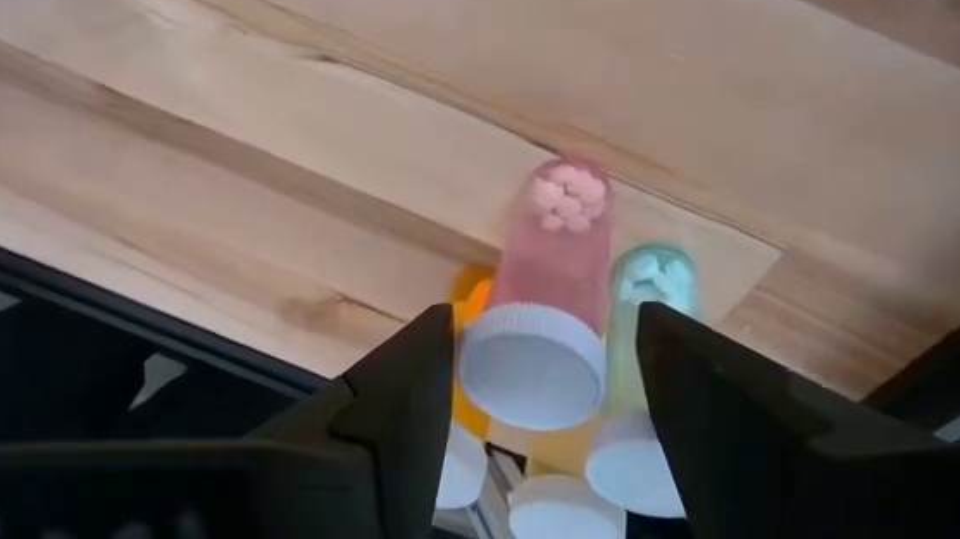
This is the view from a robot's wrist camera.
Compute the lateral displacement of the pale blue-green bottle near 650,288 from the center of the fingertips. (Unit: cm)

2.9 right

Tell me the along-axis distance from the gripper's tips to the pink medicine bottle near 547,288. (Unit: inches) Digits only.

0.3

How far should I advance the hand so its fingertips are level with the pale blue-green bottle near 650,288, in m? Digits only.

0.039

